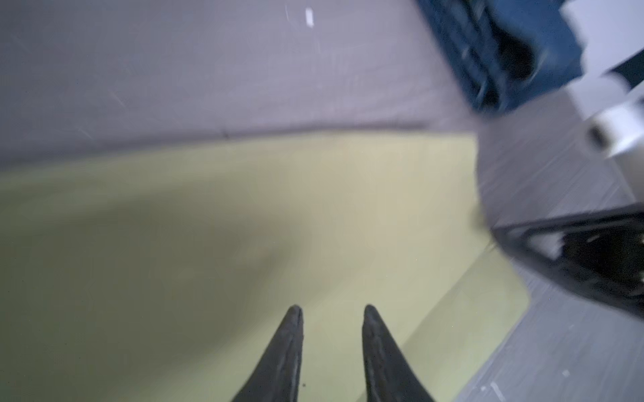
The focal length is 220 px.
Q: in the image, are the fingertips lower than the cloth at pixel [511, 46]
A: Yes.
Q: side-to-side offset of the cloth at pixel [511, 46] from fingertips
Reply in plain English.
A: Measured sideways from the fingers, the position of the cloth at pixel [511, 46] is 7.6 inches to the right.
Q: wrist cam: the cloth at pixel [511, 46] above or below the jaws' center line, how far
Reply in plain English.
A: To line the gripper up with the cloth at pixel [511, 46] in its own frame, it must move 4.3 inches up.
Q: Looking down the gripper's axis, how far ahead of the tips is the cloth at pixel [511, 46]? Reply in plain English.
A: The fingertips would draw level with the cloth at pixel [511, 46] after a forward move of 8.3 inches.
